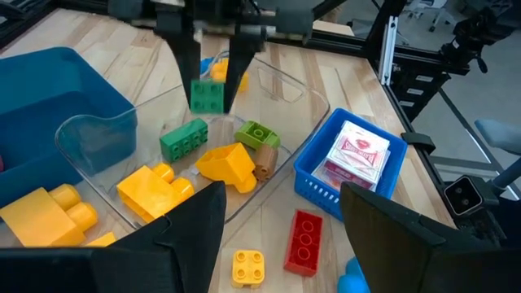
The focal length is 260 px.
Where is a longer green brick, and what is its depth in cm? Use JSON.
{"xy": [182, 139], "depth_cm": 34.0}
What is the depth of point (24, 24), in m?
0.484
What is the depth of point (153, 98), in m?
0.428
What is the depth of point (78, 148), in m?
0.274
